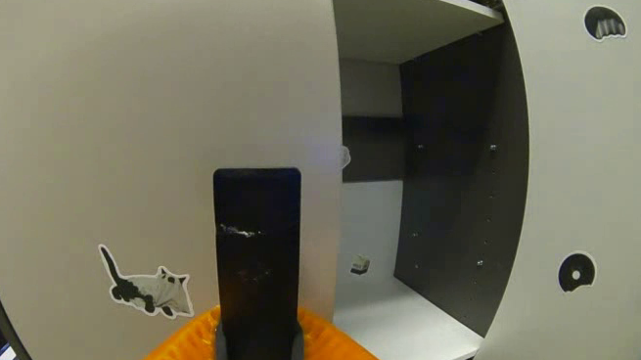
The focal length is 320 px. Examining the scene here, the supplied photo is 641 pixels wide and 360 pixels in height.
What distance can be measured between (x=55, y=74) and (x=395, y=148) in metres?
0.463

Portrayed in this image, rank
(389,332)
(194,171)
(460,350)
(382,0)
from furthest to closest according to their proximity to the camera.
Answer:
1. (389,332)
2. (460,350)
3. (382,0)
4. (194,171)

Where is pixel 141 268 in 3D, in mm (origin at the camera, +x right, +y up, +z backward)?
(-105, -63, -159)

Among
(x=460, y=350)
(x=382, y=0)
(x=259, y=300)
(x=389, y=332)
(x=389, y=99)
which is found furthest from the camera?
(x=389, y=99)

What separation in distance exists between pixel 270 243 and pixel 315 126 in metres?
0.088

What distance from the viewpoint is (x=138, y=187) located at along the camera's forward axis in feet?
0.505

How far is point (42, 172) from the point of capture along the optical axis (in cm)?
13.5

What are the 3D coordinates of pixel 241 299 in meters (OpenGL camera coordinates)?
(-0.029, -0.054, -0.112)

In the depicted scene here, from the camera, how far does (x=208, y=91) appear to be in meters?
0.157

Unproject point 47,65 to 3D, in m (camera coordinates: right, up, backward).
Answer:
(-0.166, 0.083, -0.126)

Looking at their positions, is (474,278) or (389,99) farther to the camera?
(389,99)

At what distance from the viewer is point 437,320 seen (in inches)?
15.24

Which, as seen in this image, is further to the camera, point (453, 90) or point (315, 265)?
point (453, 90)

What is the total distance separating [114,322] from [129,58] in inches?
7.72

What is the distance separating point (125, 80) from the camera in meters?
0.144

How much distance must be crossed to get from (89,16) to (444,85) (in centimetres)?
41.6

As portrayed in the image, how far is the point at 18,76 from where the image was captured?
119mm

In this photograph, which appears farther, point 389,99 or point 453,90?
point 389,99

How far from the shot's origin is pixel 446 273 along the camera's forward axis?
0.407 m

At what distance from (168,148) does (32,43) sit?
135 millimetres

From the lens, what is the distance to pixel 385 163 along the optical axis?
0.494 m

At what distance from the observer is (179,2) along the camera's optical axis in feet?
0.477

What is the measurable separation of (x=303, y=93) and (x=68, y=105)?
14.3 cm
